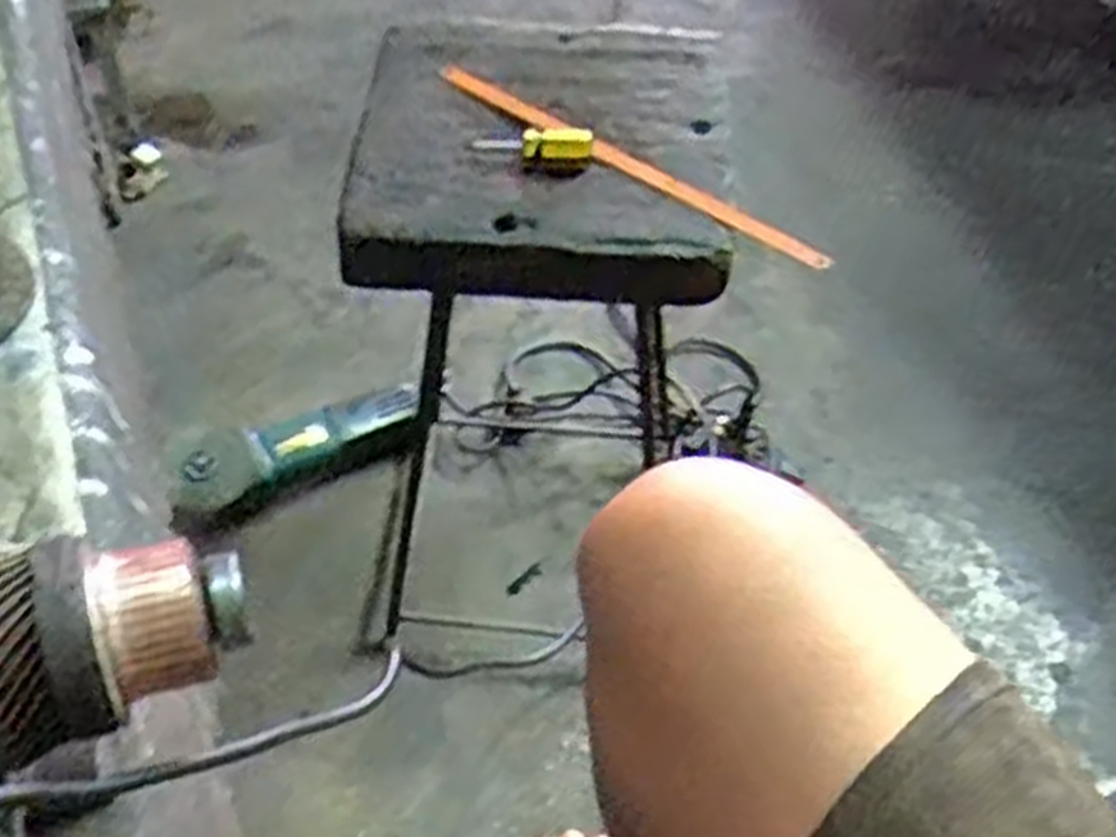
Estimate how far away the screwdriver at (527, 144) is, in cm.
73.1
